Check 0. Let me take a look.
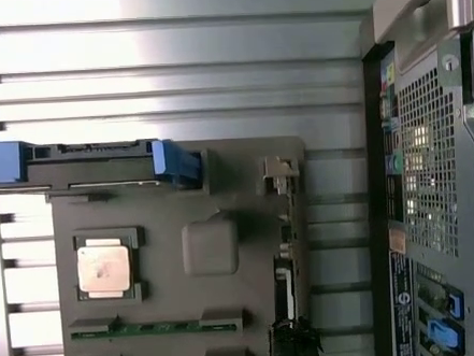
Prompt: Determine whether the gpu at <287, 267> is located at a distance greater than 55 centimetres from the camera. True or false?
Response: False.

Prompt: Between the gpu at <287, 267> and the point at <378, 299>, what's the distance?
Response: 11.3 centimetres.

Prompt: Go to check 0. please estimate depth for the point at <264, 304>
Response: 36.3 centimetres.

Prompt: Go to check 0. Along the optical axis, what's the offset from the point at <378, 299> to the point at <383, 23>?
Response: -5.5 centimetres.

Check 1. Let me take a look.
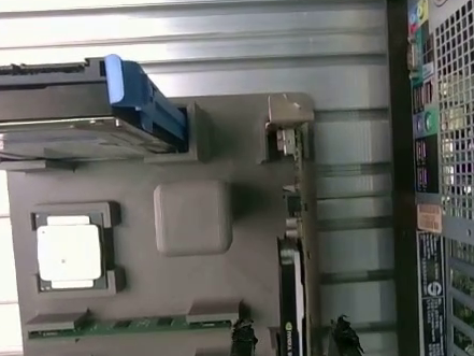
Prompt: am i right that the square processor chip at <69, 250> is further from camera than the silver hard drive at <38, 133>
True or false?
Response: True.

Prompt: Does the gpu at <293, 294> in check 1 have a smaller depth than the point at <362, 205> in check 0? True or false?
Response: True.

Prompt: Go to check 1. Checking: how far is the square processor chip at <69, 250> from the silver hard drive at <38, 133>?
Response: 14.1 centimetres.

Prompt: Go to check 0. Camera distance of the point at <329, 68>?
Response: 37.0 centimetres.

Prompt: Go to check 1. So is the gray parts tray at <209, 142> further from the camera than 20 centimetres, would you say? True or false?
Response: True.

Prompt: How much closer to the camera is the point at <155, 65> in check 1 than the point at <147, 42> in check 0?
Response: 6.7 centimetres.

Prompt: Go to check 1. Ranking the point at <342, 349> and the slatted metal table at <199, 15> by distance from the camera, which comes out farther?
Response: The slatted metal table at <199, 15>.

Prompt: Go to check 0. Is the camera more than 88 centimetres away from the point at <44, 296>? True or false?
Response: False.

